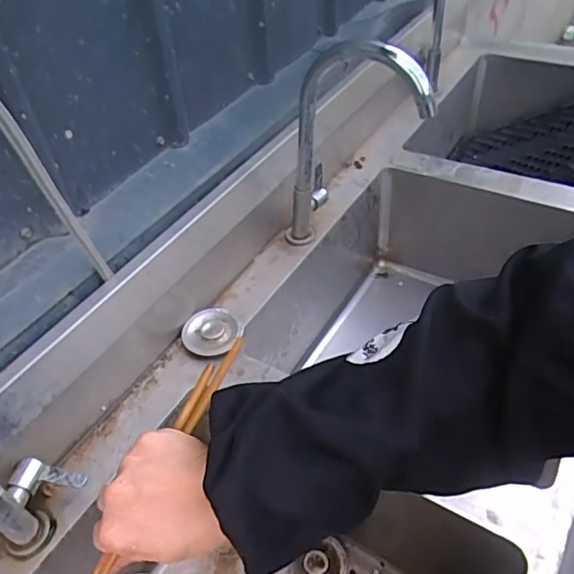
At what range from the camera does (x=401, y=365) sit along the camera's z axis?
31.3 cm

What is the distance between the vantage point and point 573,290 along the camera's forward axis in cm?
27.5

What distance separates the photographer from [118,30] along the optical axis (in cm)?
64.5

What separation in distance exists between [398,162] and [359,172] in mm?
75

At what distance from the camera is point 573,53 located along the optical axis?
1.281 metres

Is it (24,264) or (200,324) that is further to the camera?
(200,324)

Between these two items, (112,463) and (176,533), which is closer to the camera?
(176,533)

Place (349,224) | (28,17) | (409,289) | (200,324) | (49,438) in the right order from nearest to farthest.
(28,17) < (49,438) < (200,324) < (349,224) < (409,289)

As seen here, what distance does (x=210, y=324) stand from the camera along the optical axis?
74.3 centimetres

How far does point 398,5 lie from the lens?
1.135 m

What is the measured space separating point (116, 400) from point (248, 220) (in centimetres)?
32.3

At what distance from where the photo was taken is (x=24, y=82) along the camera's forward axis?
0.553 meters

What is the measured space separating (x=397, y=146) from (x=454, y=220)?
0.621ft

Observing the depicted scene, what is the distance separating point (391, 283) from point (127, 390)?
0.652 m

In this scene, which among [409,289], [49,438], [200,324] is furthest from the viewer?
[409,289]

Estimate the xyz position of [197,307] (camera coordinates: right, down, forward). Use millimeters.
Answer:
(-133, 31, 788)

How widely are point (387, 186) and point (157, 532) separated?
2.798ft

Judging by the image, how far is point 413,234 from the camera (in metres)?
1.099

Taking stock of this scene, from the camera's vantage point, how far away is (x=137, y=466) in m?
0.343

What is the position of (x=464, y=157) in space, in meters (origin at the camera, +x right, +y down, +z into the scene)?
(0.444, -0.324, 1.358)

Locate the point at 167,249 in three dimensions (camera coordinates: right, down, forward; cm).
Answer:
(-15.4, -4.8, 68.5)

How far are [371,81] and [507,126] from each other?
0.579m

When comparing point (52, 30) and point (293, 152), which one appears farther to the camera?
point (293, 152)
